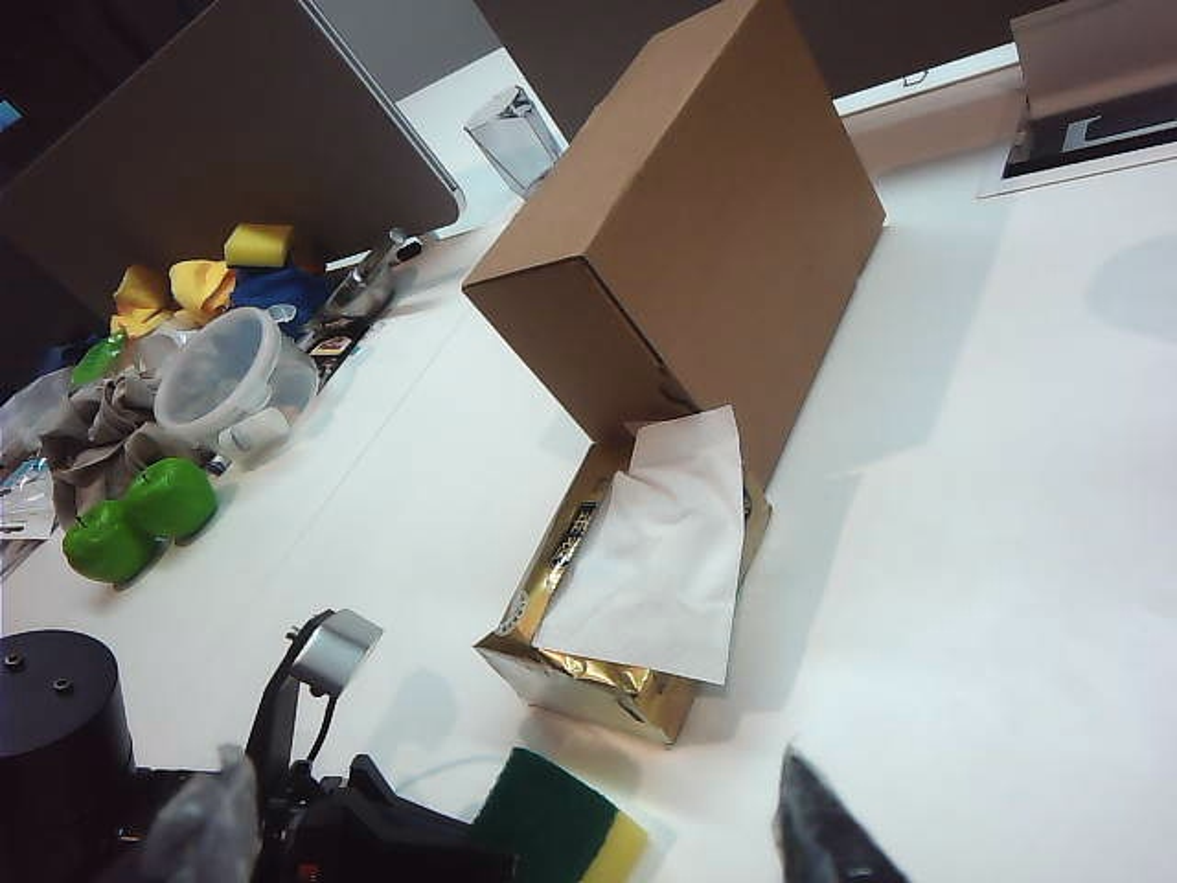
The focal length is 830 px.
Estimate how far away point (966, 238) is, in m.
0.50
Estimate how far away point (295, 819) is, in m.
0.33
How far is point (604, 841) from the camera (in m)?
0.34
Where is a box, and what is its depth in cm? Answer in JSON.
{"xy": [675, 271], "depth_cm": 39.6}
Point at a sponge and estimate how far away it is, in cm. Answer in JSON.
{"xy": [545, 817], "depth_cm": 35.4}
